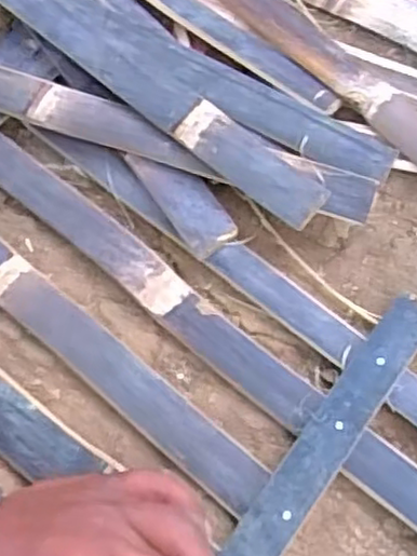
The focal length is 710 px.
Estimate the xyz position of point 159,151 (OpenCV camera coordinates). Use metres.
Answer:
(-0.032, -0.082, 0.459)

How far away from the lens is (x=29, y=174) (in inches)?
19.25

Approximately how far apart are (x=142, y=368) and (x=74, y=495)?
82 mm

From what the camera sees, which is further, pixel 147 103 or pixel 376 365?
pixel 147 103

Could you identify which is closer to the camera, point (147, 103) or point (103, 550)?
point (103, 550)

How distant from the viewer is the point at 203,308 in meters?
0.448

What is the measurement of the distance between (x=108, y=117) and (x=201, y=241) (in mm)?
107

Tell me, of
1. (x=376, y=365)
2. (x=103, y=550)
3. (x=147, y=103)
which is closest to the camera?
(x=103, y=550)

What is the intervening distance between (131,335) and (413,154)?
0.217 metres

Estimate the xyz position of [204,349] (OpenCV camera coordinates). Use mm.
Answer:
(-1, 42, 442)

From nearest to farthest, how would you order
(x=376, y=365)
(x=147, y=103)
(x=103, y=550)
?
(x=103, y=550) < (x=376, y=365) < (x=147, y=103)

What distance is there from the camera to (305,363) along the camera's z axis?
0.442 meters

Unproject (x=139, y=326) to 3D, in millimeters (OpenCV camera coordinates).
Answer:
(-41, 29, 460)

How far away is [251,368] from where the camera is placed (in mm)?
432

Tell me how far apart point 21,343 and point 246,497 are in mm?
165

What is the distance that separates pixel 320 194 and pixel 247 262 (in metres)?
0.064

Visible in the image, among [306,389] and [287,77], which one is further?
[287,77]

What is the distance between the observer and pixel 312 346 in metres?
0.437

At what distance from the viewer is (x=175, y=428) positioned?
0.427 metres

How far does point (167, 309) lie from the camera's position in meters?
0.449

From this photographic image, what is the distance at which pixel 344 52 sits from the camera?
49.0cm

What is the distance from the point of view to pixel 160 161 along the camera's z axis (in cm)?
46.2

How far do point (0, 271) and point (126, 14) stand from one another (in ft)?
0.665
